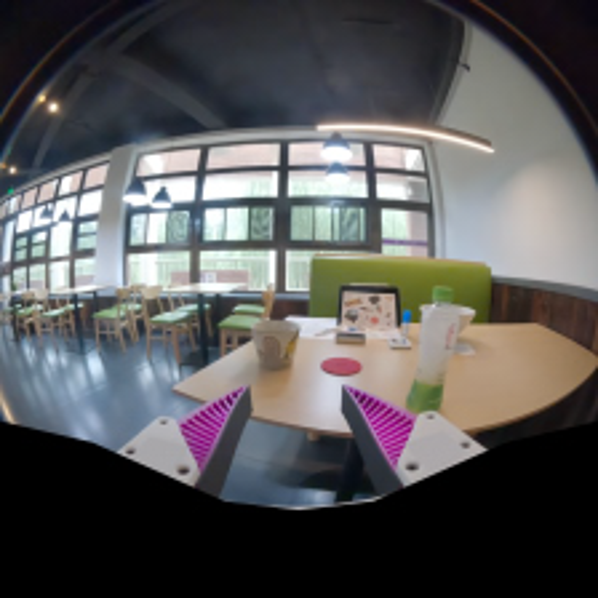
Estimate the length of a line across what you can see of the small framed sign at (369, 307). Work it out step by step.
Physical size ≈ 22.2 cm
Edge pixels: (340, 307), (399, 307)
Size in the image = 399 - 340 = 59 px
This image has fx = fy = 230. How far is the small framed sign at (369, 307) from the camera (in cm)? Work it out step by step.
Distance from the camera = focal length · physical size / size in the image = 230 · 22.2 / 59 = 86.5 cm
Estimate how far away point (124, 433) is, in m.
0.89
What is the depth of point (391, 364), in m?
0.48
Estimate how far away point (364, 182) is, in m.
2.80
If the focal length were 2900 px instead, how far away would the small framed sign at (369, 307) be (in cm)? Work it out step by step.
Distance from the camera = focal length · physical size / size in the image = 2900 · 22.2 / 59 = 1091.2 cm
